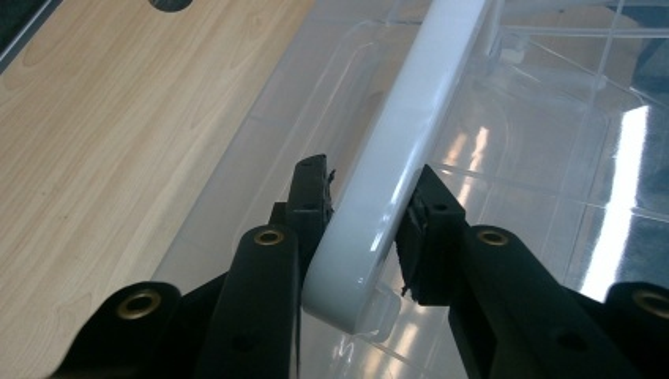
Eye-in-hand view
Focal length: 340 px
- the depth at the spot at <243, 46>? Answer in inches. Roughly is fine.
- 14 inches
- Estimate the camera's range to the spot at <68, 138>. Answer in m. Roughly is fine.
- 0.32 metres
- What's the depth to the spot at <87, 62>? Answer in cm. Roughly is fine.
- 34 centimetres
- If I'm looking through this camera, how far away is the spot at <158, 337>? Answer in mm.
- 54 millimetres
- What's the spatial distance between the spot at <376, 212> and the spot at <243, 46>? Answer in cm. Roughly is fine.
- 33 centimetres
